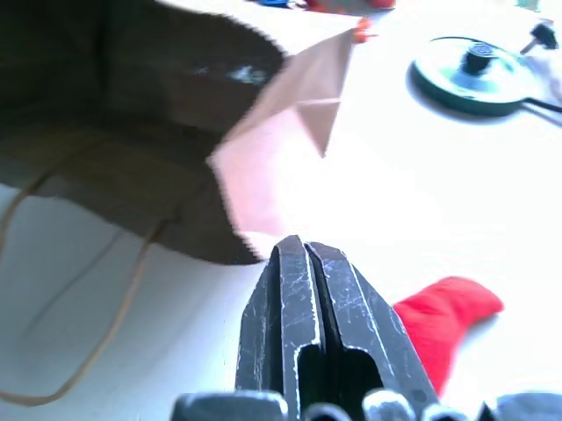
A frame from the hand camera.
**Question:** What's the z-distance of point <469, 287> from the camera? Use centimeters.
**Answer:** 21.0 centimeters.

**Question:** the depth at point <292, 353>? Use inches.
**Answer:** 2.2 inches.

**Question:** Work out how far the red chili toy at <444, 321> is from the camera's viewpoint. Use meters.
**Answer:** 0.193 meters.

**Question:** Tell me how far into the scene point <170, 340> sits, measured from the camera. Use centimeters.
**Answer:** 19.3 centimeters.

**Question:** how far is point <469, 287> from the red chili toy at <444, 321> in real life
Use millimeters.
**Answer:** 33 millimeters.

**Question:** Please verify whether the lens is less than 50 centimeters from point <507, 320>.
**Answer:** Yep.

